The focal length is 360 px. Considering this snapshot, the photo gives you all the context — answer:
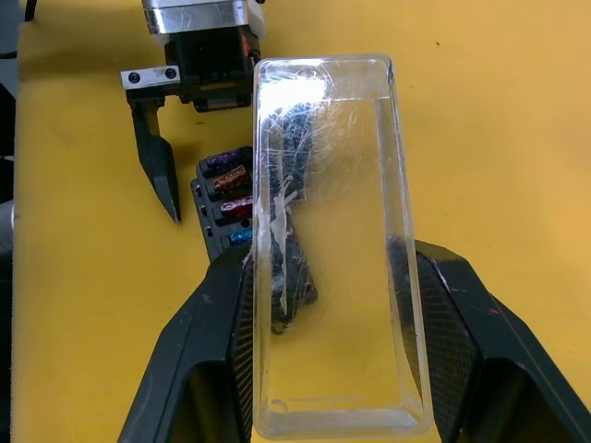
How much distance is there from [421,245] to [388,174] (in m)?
0.020

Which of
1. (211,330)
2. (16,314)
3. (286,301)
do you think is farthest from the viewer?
(16,314)

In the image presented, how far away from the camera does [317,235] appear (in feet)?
0.298

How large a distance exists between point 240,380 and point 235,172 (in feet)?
0.464

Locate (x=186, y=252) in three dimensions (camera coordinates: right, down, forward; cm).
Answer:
(-6.3, 1.9, 20.9)

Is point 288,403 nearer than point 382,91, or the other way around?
point 288,403

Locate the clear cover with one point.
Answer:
[335, 242]

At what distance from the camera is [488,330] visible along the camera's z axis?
6.1 cm

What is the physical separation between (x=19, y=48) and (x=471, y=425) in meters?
0.355

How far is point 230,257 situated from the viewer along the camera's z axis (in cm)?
8.6

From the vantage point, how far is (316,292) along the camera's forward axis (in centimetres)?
8.5

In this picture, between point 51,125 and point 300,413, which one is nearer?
point 300,413

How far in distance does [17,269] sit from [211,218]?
12.1cm

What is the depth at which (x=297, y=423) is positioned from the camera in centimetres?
7.8

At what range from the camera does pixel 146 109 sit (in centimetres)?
20.3

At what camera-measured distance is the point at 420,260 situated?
0.084m

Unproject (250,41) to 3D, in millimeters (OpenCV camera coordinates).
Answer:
(-23, -89, 181)

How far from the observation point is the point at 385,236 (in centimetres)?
9.0
